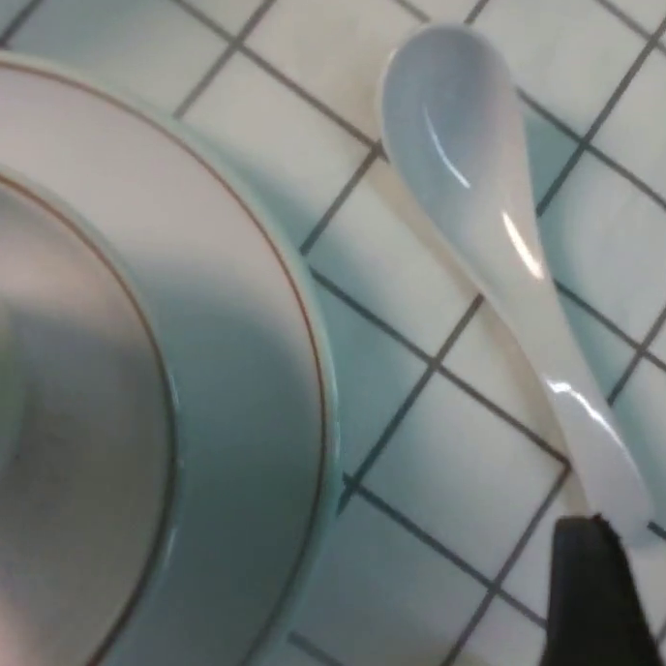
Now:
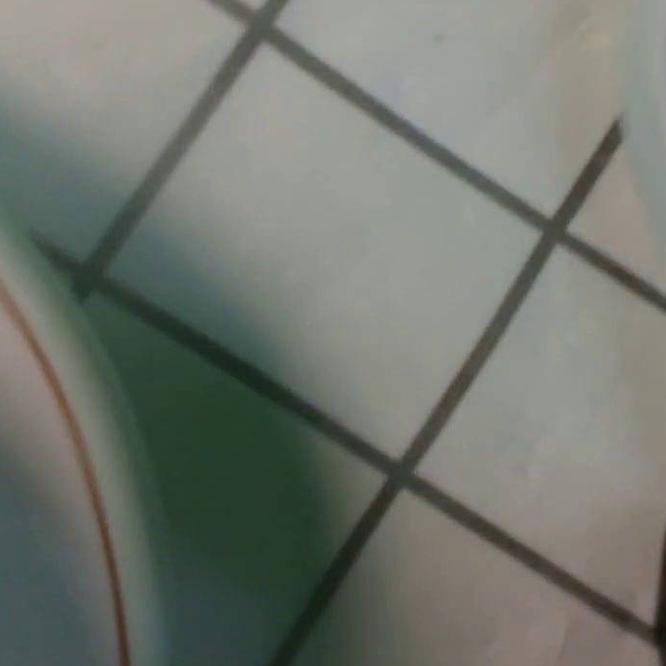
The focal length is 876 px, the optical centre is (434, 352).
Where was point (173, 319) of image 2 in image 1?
[334, 283]
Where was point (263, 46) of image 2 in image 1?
[380, 162]
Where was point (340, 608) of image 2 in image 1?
[403, 423]
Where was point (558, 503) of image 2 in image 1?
[508, 382]
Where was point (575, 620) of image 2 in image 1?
[514, 438]
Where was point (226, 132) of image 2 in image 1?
[362, 199]
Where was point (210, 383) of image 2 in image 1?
[349, 313]
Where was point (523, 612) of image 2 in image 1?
[489, 432]
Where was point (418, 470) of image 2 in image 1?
[443, 361]
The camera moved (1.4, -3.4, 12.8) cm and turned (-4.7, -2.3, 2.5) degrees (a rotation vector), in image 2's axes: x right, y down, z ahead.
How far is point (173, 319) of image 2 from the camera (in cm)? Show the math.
Same point in image 1: (334, 283)
Lens distortion: small
Without the rotation = (334, 283) rotated by (4.7, 2.3, -2.5) degrees = (364, 214)
Disparity in x = 364 − 173 = 191 px
Pixels from centre = 364 − 434 = -70 px
Depth = (focal length × move right − pixels from centre × move ahead) ÷ disparity = (876 × 1.4 − (-70) × 12.8) ÷ 191 = (1226.4 − (-896)) ÷ 191 = 2122.4 ÷ 191 = 11.1 cm
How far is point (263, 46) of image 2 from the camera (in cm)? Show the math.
Same point in image 1: (380, 162)
Lens distortion: small
Without the rotation = (380, 162) rotated by (4.7, 2.3, -2.5) degrees = (404, 88)
Disparity in x = 404 − 263 = 141 px
Pixels from centre = 404 − 434 = -30 px
Depth = (focal length × move right − pixels from centre × move ahead) ÷ disparity = (876 × 1.4 − (-30) × 12.8) ÷ 141 = (1226.4 − (-384)) ÷ 141 = 1610.4 ÷ 141 = 11.4 cm
